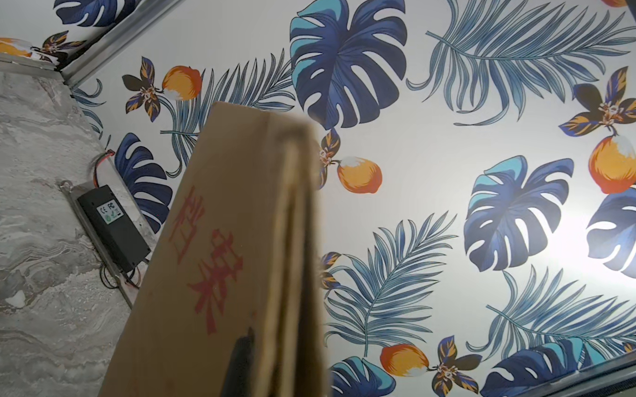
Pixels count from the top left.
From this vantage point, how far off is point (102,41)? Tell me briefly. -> Around 57.3 cm.
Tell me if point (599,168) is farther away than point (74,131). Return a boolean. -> true
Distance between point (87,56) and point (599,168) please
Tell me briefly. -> About 101.2 cm.
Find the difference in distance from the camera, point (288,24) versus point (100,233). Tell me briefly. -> Depth difference is 14.7 cm.
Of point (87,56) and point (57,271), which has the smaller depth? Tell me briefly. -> Point (57,271) is nearer.
